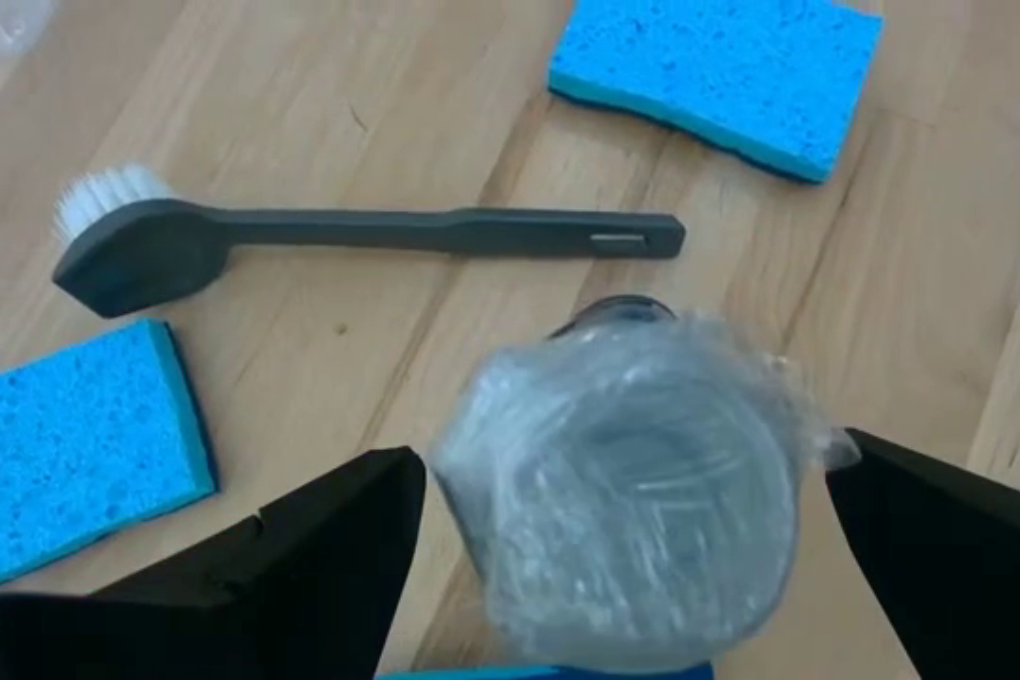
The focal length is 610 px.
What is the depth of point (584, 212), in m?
0.205
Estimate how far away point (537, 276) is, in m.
0.215
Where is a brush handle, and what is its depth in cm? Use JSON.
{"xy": [480, 233], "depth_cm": 20.4}
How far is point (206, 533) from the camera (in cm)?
20.2
